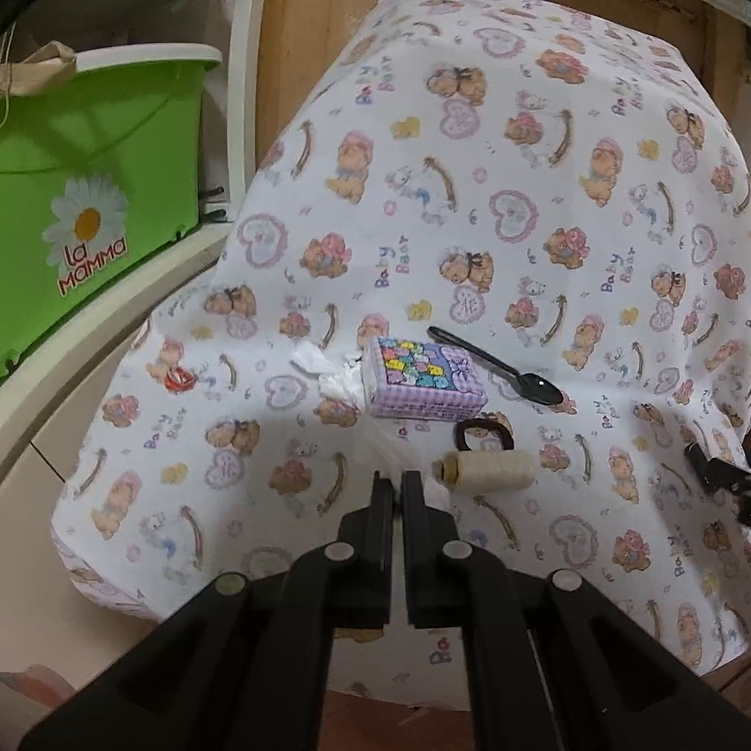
Operator: Before I do anything, I need to know how wide the purple tissue pack is. (in cm) Digits only.
Robot: 7.6
Operator: What's nearer the camera in this picture, the black plastic spoon or the desk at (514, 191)?
Robot: desk
Operator: Tell me how far into the scene the purple tissue pack sits, measured from the camera. (in cm) Digits only.
Robot: 21.2
